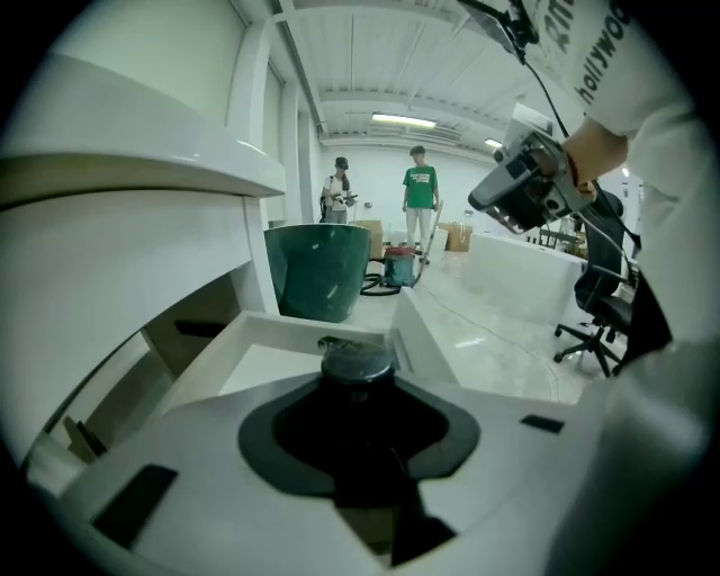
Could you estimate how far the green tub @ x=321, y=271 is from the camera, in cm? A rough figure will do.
77 cm
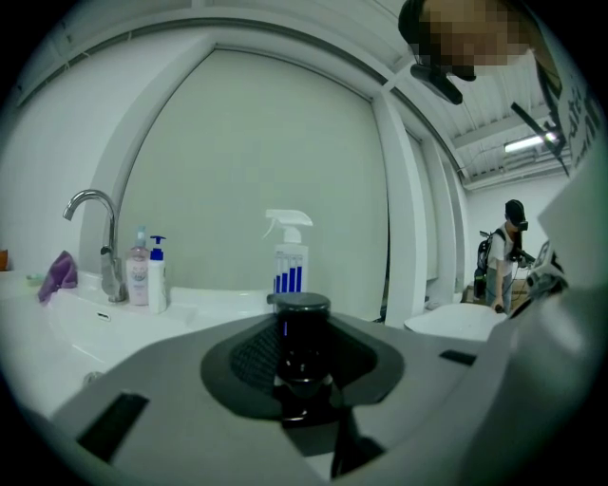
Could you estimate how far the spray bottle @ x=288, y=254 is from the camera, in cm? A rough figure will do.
24 cm
